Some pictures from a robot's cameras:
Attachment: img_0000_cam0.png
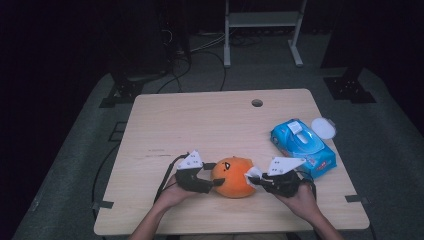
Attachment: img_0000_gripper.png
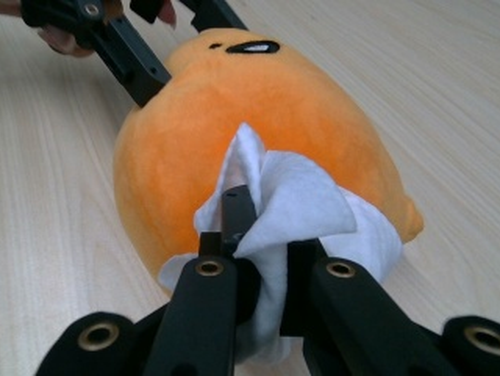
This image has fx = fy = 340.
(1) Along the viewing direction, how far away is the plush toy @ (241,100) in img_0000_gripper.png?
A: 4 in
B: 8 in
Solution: A
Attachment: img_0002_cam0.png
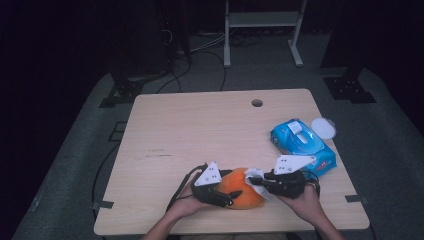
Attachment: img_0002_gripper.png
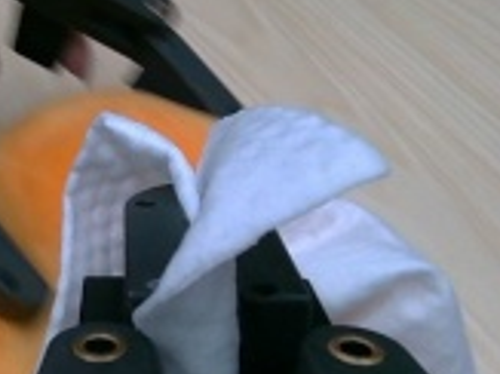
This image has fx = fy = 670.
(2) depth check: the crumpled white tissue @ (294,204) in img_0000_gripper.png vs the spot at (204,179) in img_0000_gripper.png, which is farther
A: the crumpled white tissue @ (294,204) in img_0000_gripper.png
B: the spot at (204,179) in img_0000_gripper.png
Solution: B
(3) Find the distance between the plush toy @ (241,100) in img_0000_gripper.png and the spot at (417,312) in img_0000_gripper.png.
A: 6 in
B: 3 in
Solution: A
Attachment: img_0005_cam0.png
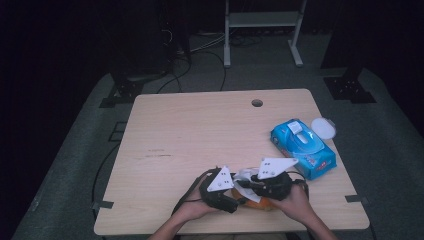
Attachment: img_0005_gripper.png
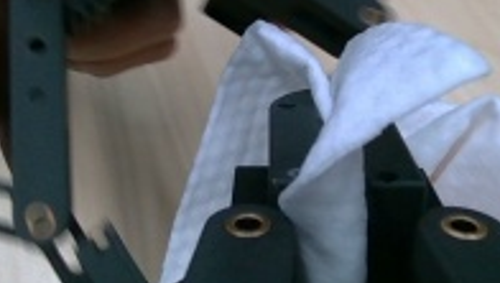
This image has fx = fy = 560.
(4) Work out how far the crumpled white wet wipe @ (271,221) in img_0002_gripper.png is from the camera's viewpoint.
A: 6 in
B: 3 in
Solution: B
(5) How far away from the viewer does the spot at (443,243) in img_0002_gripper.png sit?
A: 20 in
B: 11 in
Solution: B
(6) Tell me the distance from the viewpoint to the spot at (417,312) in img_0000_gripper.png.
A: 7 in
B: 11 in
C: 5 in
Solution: A
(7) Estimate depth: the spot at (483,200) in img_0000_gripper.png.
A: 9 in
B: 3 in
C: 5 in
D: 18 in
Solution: A
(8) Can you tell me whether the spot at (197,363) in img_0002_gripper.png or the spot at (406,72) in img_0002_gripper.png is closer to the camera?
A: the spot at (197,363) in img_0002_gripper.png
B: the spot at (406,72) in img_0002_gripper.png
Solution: A
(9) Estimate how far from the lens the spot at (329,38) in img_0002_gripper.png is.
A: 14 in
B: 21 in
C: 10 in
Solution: A
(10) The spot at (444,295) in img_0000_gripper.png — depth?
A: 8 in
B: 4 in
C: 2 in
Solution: A
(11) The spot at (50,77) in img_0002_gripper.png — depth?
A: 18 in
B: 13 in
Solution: B
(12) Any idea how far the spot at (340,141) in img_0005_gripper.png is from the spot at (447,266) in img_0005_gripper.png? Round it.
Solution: 1 in.
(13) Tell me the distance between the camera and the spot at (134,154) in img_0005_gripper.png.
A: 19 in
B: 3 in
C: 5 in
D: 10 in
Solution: D
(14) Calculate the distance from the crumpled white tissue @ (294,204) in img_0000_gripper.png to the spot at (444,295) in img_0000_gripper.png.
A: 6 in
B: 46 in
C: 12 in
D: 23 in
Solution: A
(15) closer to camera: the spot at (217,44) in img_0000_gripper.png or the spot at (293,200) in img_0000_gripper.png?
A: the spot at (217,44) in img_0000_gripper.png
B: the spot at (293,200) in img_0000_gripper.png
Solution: B
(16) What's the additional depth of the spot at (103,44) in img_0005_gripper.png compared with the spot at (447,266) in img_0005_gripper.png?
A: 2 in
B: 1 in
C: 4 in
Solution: C
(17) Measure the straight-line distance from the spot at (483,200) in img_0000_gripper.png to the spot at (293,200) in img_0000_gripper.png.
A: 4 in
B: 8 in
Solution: B
